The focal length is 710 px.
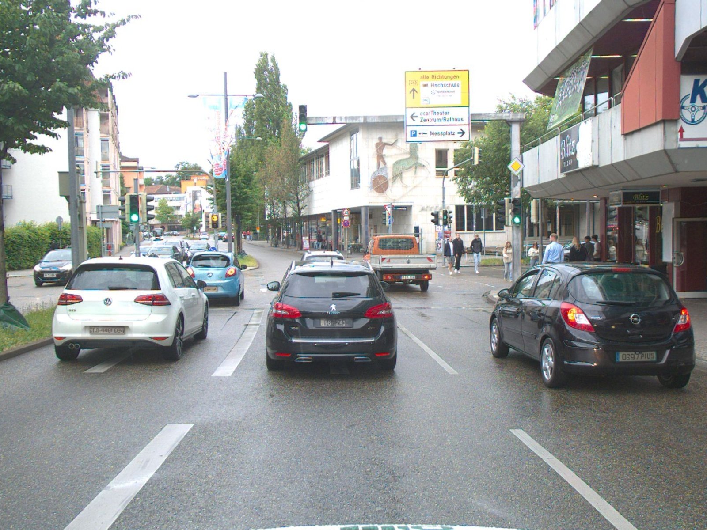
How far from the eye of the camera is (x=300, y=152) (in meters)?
78.6

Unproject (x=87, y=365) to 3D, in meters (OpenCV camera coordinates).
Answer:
(-3.67, 1.32, 9.89)

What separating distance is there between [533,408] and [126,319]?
220 inches

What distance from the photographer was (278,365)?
9234 millimetres

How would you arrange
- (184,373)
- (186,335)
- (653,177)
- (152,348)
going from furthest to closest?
(653,177), (186,335), (152,348), (184,373)

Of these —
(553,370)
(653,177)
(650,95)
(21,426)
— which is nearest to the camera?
(21,426)

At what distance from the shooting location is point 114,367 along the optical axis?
32.5 ft

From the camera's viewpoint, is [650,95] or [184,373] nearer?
[184,373]

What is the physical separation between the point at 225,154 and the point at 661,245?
29136 millimetres

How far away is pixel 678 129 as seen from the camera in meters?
13.1

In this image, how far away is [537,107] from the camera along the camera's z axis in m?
42.9

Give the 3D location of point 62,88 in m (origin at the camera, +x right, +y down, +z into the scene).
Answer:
(-4.52, -2.60, 11.08)

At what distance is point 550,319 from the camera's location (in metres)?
8.13

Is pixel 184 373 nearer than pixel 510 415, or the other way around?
pixel 510 415

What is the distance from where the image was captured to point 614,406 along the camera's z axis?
757 centimetres

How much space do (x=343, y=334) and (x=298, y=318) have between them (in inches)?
23.1

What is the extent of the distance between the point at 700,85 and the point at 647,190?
18.4 feet

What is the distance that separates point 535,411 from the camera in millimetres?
7424

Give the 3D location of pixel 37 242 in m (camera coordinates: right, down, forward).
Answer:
(-21.50, -1.44, 48.76)

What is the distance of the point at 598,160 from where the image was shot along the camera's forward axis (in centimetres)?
1692

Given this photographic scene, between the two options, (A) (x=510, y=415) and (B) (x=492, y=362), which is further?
(B) (x=492, y=362)

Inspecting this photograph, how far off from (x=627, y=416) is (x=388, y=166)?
1896 inches

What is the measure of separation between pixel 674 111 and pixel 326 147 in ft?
189
